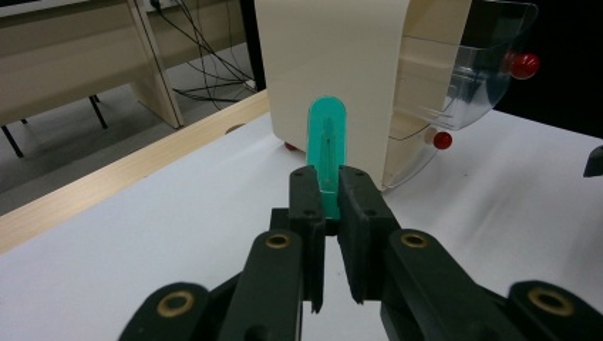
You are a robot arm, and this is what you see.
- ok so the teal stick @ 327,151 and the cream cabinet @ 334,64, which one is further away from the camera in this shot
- the cream cabinet
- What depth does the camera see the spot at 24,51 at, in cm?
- 120.3 centimetres
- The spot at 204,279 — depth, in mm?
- 270 millimetres
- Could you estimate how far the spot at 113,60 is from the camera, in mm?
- 1413 millimetres
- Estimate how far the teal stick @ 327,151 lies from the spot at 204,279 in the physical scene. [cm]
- 19.0 centimetres
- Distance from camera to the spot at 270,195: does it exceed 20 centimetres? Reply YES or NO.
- YES
